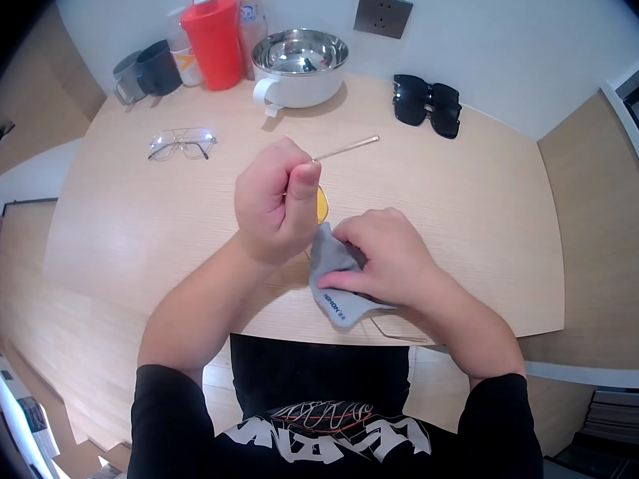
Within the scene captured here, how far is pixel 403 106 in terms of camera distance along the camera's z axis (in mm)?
401

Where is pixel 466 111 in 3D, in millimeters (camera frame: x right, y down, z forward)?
(303, -280, 407)

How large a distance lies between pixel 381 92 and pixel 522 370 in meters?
0.54

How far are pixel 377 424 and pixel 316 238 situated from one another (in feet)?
0.81

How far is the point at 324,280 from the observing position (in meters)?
0.28

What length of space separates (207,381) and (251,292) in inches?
39.69

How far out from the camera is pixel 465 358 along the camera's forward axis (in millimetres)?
251

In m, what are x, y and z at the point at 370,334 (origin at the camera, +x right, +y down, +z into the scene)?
(0.067, 0.126, 0.309)

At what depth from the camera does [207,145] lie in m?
0.35

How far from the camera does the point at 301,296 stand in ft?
1.03

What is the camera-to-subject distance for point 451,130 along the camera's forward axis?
40.1 centimetres

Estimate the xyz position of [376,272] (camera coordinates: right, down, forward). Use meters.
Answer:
(0.056, 0.033, 0.239)

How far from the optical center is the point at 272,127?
37.7 centimetres

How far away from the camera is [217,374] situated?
0.94 meters

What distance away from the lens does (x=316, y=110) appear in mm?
392
